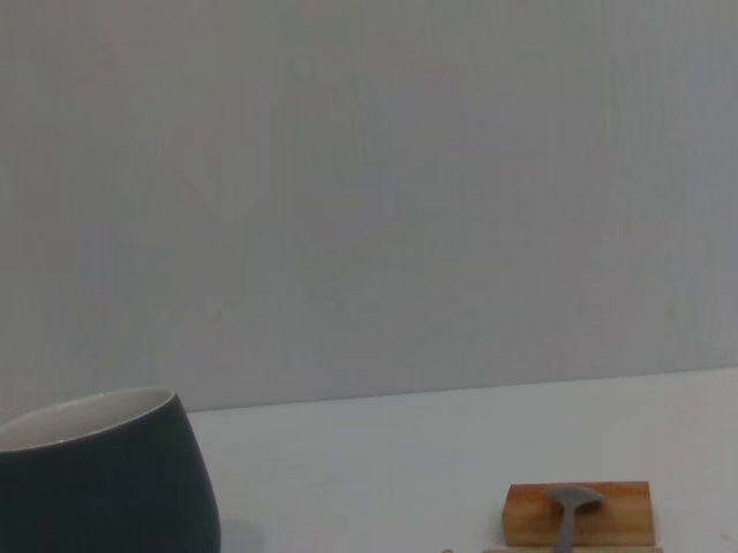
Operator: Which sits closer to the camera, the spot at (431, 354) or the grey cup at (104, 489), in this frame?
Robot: grey cup at (104, 489)
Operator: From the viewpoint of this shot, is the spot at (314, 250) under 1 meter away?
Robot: Yes.
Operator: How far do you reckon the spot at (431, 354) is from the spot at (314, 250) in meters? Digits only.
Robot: 0.125
